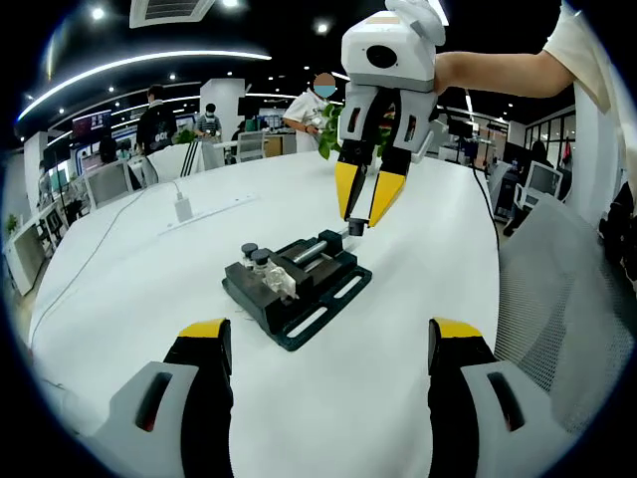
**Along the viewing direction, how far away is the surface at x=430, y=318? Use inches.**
8.3 inches

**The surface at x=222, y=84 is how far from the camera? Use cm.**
371.5 centimeters

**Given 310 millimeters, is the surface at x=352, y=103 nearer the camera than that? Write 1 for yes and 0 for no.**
1

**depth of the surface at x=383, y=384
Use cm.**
14.4 centimeters

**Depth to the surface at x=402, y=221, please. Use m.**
0.454 meters

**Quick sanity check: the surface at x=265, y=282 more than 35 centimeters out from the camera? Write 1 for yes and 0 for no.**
0

